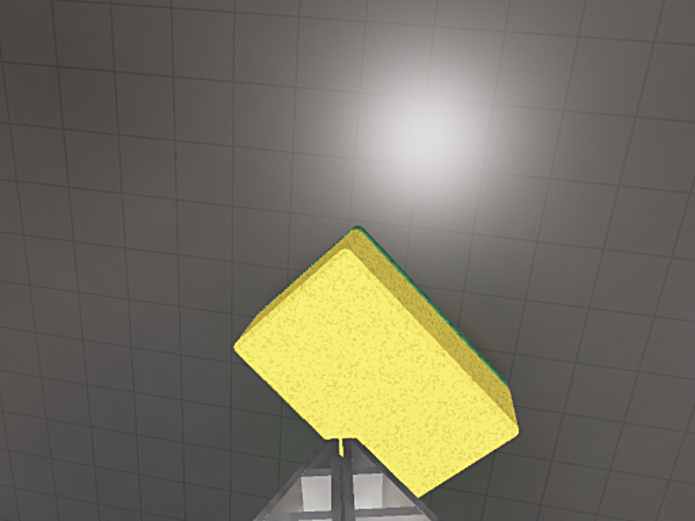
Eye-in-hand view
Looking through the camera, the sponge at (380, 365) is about 207 mm away.
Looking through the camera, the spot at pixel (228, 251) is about 243 mm away.
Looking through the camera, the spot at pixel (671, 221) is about 210 mm away.
